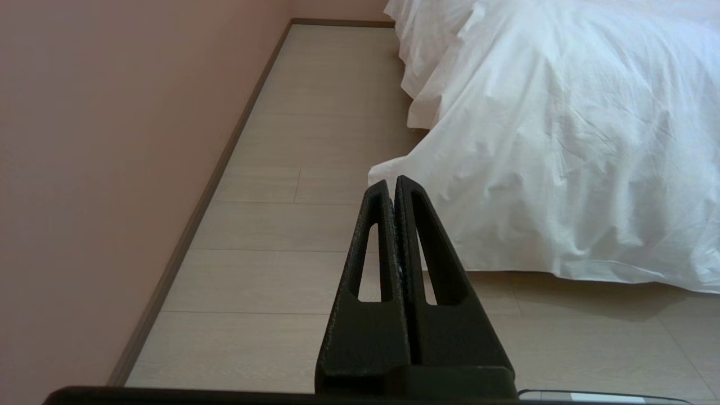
Operator: Could you tell me how far apart the spot at pixel column 102, row 23 and the spot at pixel column 212, row 211 really are? Roughly is fine.
Robot: About 0.58 m.
Operator: I want to know how far the spot at pixel column 628, row 250 is from the camera. Roughly is fine.
Robot: About 0.70 m.
Operator: Would you say the spot at pixel column 315, row 244 is behind the spot at pixel column 102, row 23, depth-wise, from the camera's view? True or false?
Robot: True.
Operator: How far away from the viewer does the spot at pixel column 450, row 161 sit? Roughly is fine.
Robot: About 0.65 m.
Operator: What is the depth value of the spot at pixel column 641, row 330? Roughly is fine.
Robot: About 0.87 m.
